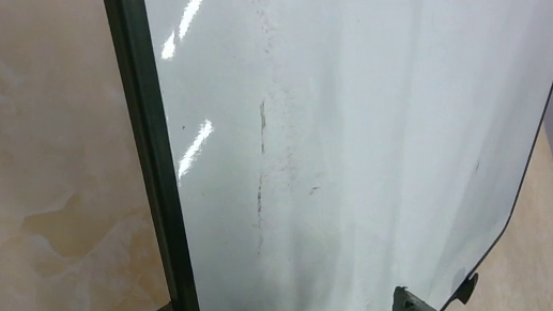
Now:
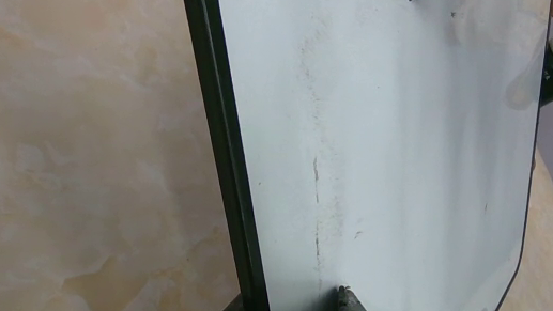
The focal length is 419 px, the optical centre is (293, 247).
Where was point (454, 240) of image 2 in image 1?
[441, 194]
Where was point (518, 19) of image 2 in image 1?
out of view
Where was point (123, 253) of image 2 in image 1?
[89, 190]
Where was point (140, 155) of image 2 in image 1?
[107, 78]
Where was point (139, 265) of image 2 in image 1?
[107, 203]
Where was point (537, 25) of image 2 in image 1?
out of view
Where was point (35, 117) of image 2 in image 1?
out of view
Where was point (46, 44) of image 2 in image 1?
out of view
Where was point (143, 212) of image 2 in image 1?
[112, 144]
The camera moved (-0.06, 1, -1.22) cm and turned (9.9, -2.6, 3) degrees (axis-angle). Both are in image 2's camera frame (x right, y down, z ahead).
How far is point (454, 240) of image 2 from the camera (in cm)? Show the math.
In image 1: (441, 194)
Lens distortion: small
Without the rotation = (441, 194) rotated by (-9.9, 2.6, -3) degrees = (460, 258)
Shift in y = 258 − 240 = 18 px
Pixels from centre = 258 − 247 = 11 px
Depth = (focal length × move down − pixels from centre × move ahead) / shift = (419 × 1 − 11 × (-1.22)) / 18 = (419 − (-13.42)) / 18 = 432.42 / 18 = 24.0 cm
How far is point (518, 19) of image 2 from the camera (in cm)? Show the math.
In image 1: out of view, so can't triangulate
Depth ≈ 27.9 cm
